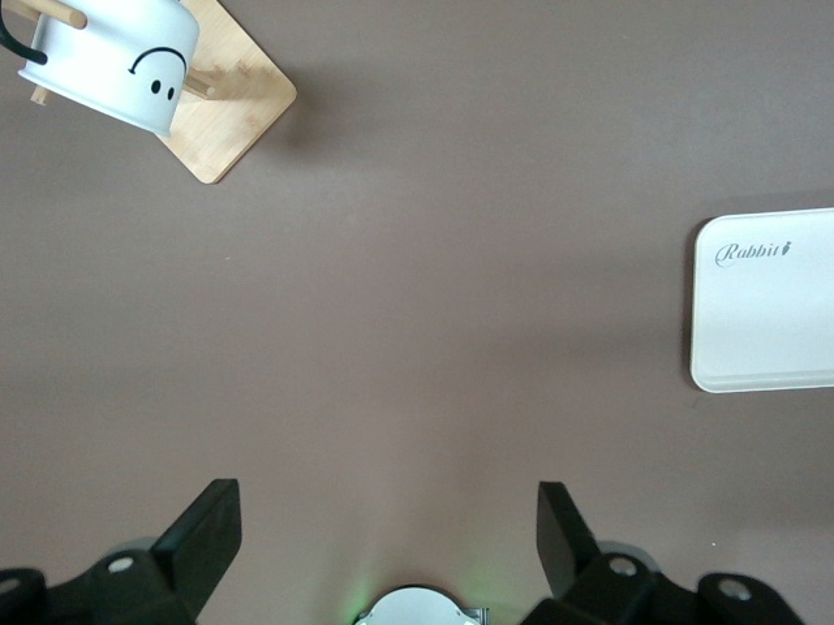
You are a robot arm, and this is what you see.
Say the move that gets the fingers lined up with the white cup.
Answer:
Left: 183 mm and up: 211 mm.
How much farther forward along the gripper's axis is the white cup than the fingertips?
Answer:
179 mm.
